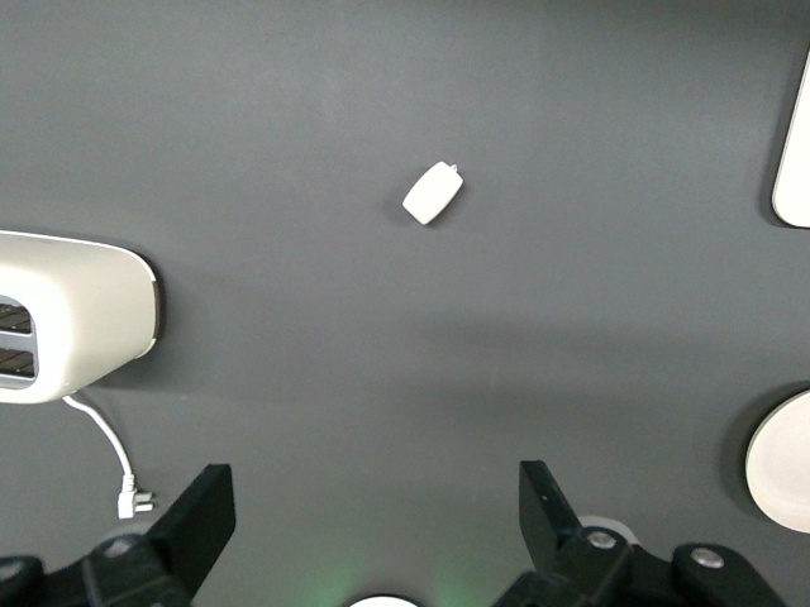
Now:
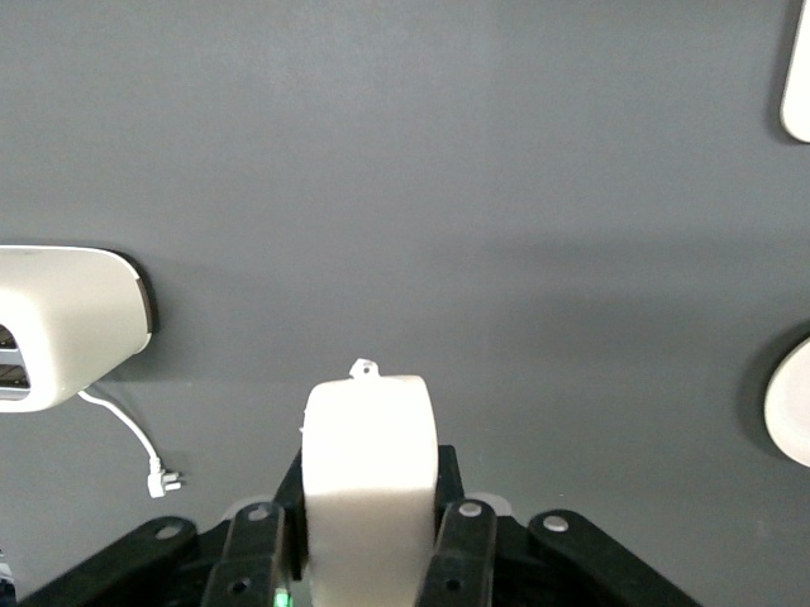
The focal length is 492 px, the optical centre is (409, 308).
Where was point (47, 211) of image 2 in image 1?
[68, 203]
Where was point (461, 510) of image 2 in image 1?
on the gripper
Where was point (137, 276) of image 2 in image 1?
[153, 278]
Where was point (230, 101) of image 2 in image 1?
[281, 122]
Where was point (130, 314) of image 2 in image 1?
[144, 315]
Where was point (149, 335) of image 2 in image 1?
[154, 341]
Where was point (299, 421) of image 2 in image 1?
[293, 449]
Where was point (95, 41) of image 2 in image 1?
[158, 49]
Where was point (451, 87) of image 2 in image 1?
[491, 138]
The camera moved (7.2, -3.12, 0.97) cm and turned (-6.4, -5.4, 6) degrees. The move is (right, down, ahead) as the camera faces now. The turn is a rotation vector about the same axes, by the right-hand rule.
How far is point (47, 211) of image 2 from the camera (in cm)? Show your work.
Match in image 1: (68, 203)
Lens distortion: small
Without the rotation = (68, 203) rotated by (6.4, 5.4, -6) degrees = (114, 185)
Parallax in x = 114 − 47 = 67 px
Pixels from centre = 114 − 409 = -295 px
Depth = (focal length × move right − pixels from centre × move ahead) ÷ parallax = (492 × 7.2 − (-295) × 0.97) ÷ 67 = (3542.4 − (-286.15)) ÷ 67 = 3828.55 ÷ 67 = 57.1 cm
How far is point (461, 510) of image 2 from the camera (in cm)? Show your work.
Match in image 1: it moves with the camera, so can't triangulate
Estimated depth ≈ 11.9 cm
